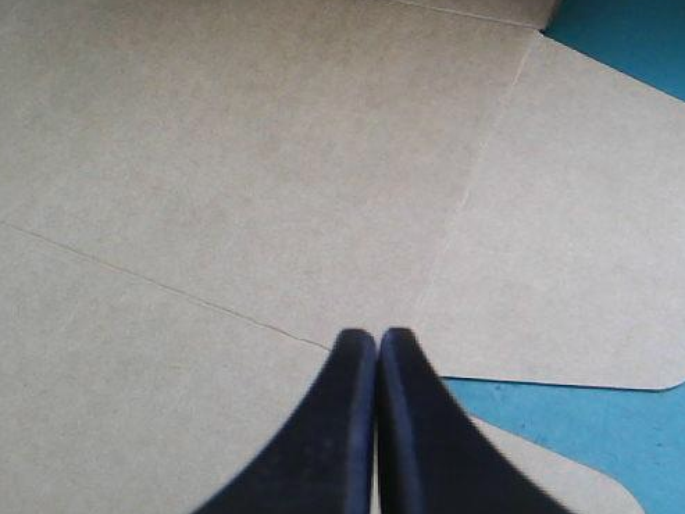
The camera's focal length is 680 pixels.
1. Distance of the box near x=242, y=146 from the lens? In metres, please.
0.307 m
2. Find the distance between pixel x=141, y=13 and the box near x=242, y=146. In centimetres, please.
11.0 cm
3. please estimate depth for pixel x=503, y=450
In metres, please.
0.236 m
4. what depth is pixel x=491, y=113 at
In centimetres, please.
29.9 cm
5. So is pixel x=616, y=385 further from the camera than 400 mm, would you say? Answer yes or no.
no
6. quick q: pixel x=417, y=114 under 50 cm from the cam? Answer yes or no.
yes
